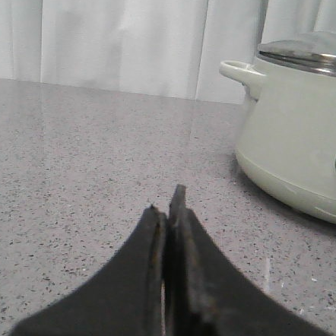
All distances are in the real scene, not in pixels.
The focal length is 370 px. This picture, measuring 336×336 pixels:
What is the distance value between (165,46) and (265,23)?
198 millimetres

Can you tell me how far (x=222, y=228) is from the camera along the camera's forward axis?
0.315 m

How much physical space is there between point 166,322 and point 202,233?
0.026 meters

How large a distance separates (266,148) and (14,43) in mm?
595

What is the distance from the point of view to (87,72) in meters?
0.757

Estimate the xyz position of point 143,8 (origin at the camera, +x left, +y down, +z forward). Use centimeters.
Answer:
(4.7, -30.7, 70.6)

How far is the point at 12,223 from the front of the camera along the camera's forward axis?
0.961ft

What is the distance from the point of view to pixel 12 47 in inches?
28.91

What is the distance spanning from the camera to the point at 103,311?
6.4 cm

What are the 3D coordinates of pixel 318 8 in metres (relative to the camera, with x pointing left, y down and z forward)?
(-0.290, -0.309, 0.708)

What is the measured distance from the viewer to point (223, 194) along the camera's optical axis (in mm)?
376

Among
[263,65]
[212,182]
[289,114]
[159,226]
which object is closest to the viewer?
[159,226]

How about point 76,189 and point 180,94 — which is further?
point 180,94

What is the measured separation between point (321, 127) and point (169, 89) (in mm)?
507

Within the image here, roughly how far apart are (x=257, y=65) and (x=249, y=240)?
17.0 cm

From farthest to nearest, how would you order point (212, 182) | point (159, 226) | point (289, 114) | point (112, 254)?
point (212, 182) → point (289, 114) → point (112, 254) → point (159, 226)

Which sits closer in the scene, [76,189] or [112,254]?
[112,254]

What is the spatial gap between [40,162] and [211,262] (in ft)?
1.153

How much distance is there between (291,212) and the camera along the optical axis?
0.353 meters

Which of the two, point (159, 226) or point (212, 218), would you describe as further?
point (212, 218)

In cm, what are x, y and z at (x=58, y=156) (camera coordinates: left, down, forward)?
(12.4, -1.3, 42.2)

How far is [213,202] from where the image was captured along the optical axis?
0.357m

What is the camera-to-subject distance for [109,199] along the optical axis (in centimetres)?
34.3
